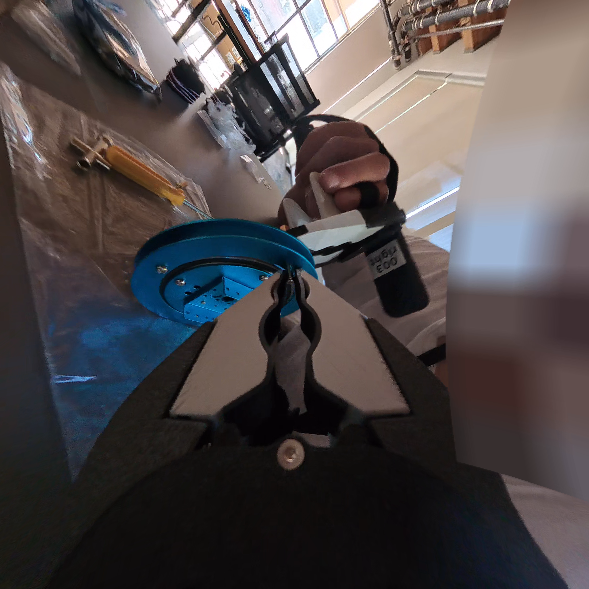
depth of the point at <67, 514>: 105 mm
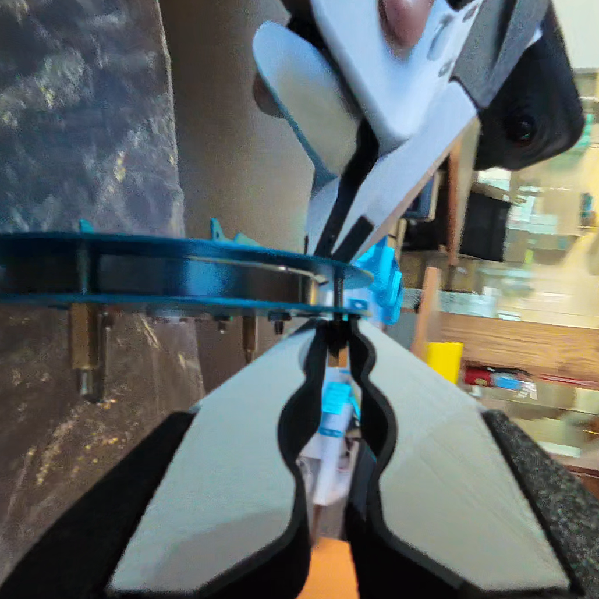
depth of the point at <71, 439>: 196 mm
